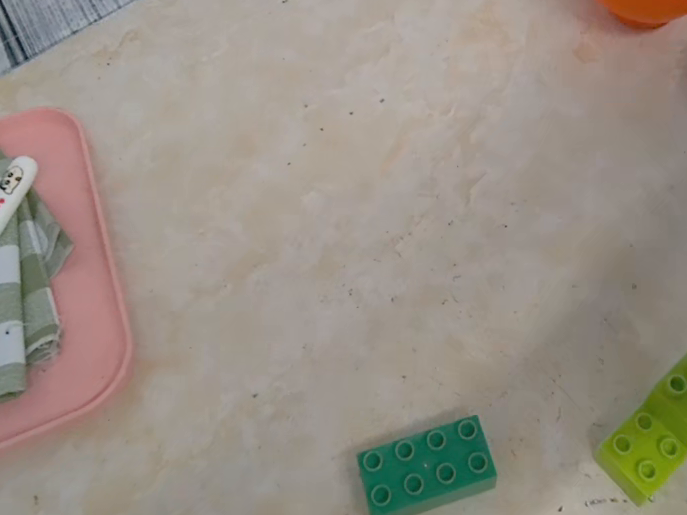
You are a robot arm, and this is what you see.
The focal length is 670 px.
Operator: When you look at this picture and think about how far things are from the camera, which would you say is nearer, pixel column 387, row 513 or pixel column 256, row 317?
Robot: Pixel column 387, row 513
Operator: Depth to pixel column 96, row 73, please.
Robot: About 49.8 cm
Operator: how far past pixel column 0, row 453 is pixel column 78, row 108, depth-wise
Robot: About 11.7 cm
